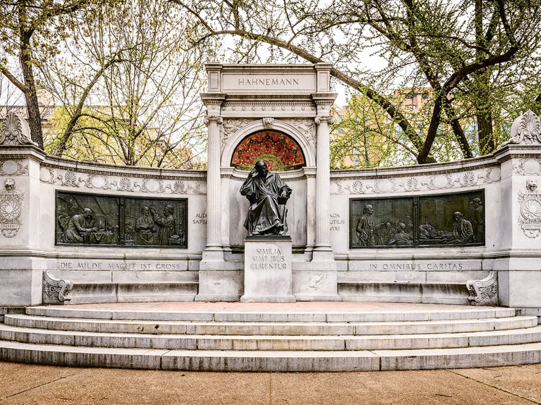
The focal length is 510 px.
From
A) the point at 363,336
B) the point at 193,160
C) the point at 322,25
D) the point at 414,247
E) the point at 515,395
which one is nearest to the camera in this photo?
the point at 515,395

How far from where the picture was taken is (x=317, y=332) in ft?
28.4

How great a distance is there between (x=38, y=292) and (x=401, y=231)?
954 centimetres

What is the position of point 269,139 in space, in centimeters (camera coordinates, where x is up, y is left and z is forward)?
(196, 5, 1597)

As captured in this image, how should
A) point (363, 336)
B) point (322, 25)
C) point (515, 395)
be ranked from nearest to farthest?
1. point (515, 395)
2. point (363, 336)
3. point (322, 25)

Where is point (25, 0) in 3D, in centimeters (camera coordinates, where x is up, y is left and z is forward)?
(516, 625, 1304)

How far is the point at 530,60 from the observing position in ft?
60.0

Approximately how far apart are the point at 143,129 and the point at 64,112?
497 cm

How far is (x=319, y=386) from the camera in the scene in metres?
6.70

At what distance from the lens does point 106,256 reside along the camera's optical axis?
1398cm

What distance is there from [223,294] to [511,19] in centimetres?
1272

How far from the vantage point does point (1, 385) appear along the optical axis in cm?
674

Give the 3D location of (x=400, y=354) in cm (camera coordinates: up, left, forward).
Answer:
(-229, -195, 772)

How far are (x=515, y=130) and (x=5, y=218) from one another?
39.0 ft

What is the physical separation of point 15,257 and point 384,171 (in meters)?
9.88

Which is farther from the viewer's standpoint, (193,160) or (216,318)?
(193,160)

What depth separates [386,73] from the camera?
2033 cm

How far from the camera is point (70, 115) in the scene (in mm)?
23095

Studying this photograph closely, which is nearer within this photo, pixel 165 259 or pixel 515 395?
pixel 515 395

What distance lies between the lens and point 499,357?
26.3 feet

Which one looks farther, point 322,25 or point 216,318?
point 322,25

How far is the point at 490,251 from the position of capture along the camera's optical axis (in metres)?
12.6

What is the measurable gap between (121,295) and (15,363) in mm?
4838
